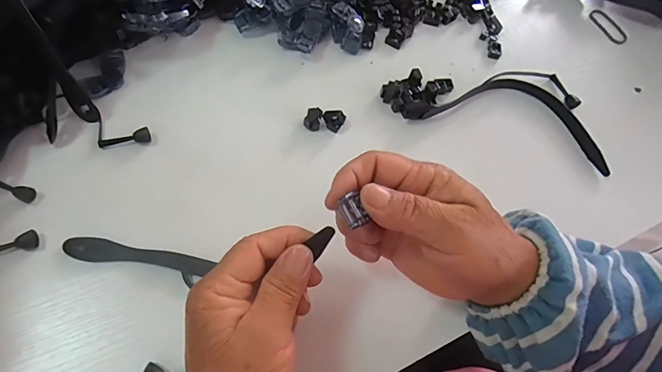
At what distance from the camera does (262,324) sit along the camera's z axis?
0.614 ft

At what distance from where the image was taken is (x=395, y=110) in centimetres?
35.0

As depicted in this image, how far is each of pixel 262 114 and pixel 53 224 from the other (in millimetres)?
171

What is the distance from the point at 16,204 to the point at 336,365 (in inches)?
9.58

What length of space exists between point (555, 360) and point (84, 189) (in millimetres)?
316

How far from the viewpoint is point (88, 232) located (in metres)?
0.266

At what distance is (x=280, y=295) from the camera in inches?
7.89

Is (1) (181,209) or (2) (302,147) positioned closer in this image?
(1) (181,209)

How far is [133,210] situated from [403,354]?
209mm

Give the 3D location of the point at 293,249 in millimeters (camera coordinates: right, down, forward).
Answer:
(-20, 33, 210)

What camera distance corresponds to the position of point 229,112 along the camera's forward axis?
0.329 meters

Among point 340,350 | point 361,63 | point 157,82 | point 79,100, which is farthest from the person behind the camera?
point 361,63

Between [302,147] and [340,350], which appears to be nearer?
[340,350]

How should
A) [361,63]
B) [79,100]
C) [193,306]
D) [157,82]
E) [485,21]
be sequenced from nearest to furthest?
[193,306] < [79,100] < [157,82] < [361,63] < [485,21]

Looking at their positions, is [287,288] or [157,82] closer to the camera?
[287,288]

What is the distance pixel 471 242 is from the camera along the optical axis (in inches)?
7.99

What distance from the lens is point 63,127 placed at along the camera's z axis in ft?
0.978

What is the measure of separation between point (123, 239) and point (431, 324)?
21.6 centimetres

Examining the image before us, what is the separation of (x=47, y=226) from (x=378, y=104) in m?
0.268

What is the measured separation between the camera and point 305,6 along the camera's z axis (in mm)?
370

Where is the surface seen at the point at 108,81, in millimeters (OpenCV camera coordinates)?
(-181, -85, 320)

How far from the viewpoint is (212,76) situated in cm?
34.5

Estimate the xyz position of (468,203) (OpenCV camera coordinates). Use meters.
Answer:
(0.070, 0.009, 0.212)
